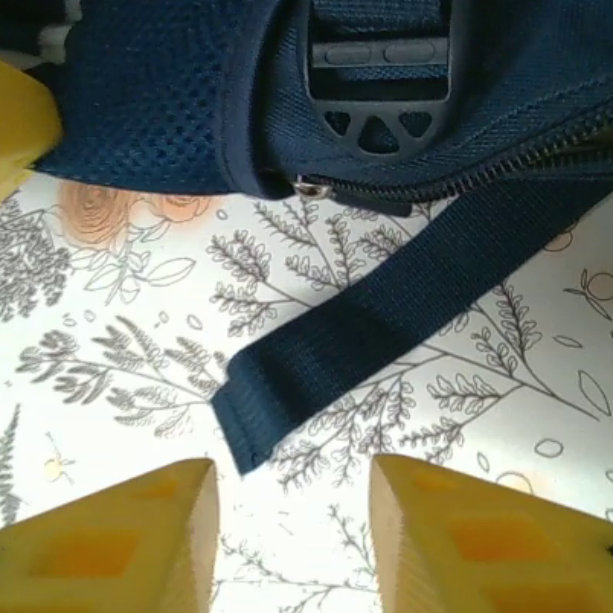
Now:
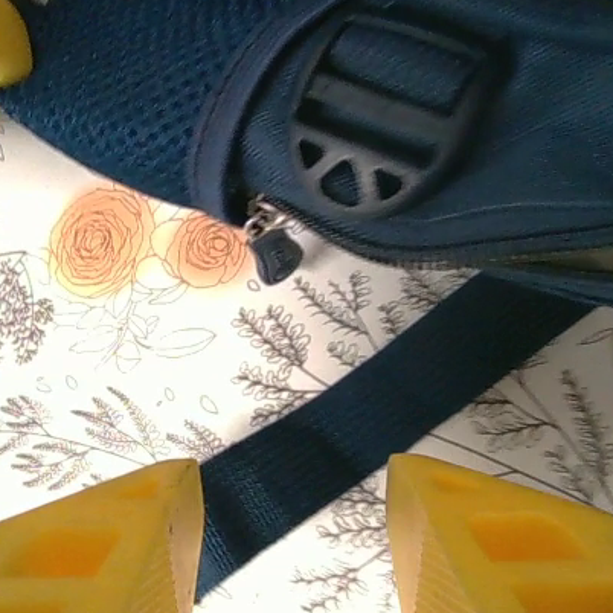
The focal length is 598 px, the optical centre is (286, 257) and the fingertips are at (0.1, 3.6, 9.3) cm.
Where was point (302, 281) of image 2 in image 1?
[260, 206]
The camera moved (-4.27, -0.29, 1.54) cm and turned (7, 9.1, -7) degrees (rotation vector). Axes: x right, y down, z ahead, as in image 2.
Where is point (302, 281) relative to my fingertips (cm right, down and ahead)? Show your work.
In image 1: (260, 206)
Lens distortion: small
With the camera's turn undone = (260, 206) rotated by (-7, -9.1, 7) degrees = (166, 270)
Parallax in x = 166 - 302 = -136 px
Pixels from centre = 166 - 286 = -120 px
Depth = (focal length × move right - pixels from centre × move ahead) / parallax = (598 × (-4.27) - (-120) × 1.54) / (-136) = (-2553.46 - (-184.8)) / (-136) = -2368.66 / (-136) = 17.4 cm
Right of the camera = (x - centre x) × depth / focal length = (302 - 286) × 17.4 / 598 = 0.5 cm
Down from the camera = (y - centre y) × depth / focal length = (281 - 257) × 17.4 / 598 = 0.7 cm
Offset = (right, down, depth) - fingertips = (0.5, 0.7, 17.4) - (0.1, 3.6, 9.3) = (0.4, -2.9, 8.1) cm
Between the fingers? no
